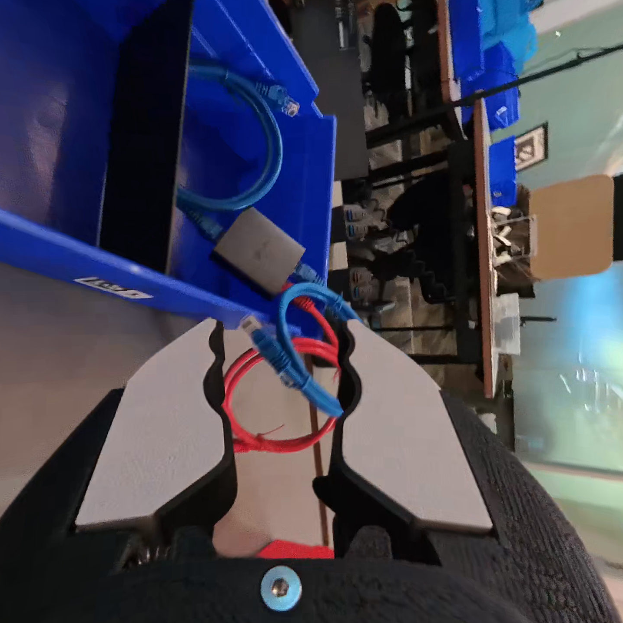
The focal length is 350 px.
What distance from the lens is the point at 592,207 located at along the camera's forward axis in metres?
1.34

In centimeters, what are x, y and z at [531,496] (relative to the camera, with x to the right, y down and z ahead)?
(4.1, 3.6, 6.7)

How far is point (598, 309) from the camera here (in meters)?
3.18

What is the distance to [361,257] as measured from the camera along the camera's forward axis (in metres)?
2.46

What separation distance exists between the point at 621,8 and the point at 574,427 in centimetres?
331.8

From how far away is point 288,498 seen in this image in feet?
1.34

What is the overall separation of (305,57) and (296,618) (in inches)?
25.29

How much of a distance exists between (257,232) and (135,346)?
12.6 cm

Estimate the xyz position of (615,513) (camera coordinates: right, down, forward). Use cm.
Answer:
(296.0, 201.7, 352.3)

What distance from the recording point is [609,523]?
359.4cm

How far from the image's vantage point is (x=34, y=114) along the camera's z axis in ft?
0.68

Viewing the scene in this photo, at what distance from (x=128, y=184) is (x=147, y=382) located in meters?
0.18

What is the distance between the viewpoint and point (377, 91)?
208.5 cm

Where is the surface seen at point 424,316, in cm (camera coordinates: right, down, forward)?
(131.2, 8.9, 433.8)

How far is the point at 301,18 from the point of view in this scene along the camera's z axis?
54.3 cm

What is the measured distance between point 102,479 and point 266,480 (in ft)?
1.15

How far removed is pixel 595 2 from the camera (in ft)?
10.01

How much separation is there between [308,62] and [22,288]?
51.7cm
